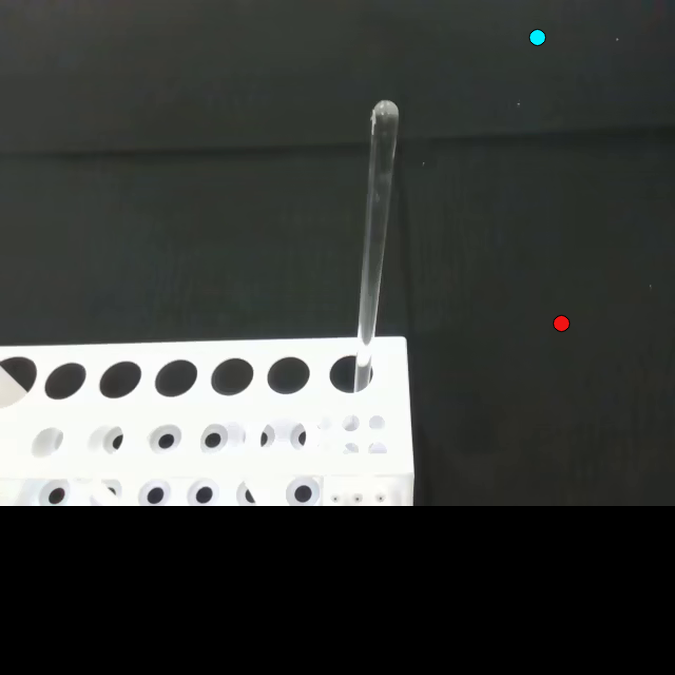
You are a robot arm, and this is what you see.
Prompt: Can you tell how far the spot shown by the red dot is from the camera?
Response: 43.1 cm

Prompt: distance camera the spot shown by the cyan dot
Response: 62.7 cm

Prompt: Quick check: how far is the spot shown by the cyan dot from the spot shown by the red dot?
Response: 32.5 cm

